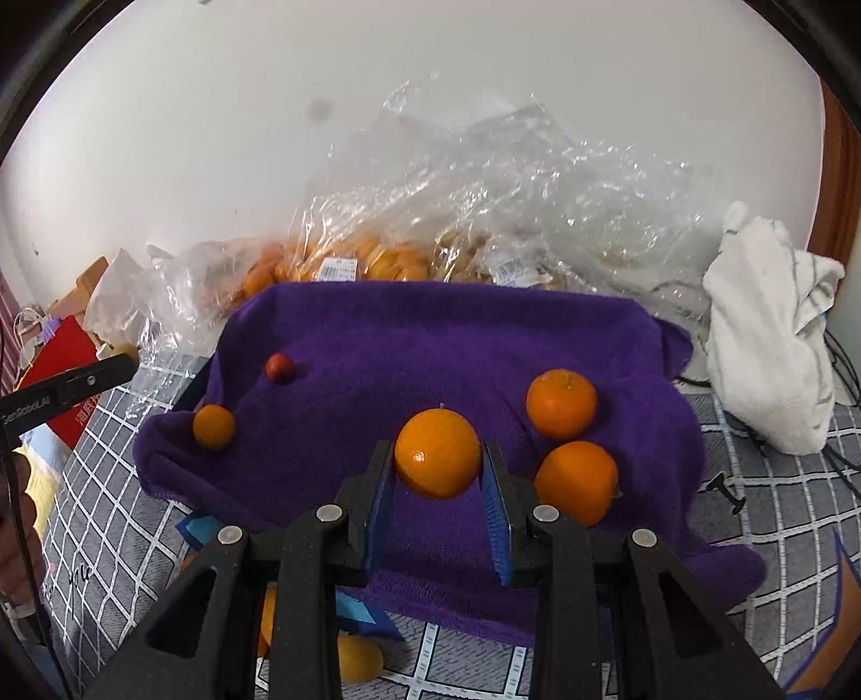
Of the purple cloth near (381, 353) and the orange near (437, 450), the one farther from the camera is the purple cloth.
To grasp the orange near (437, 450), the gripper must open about 1.1 inches.
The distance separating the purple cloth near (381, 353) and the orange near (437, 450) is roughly 6.2 inches.
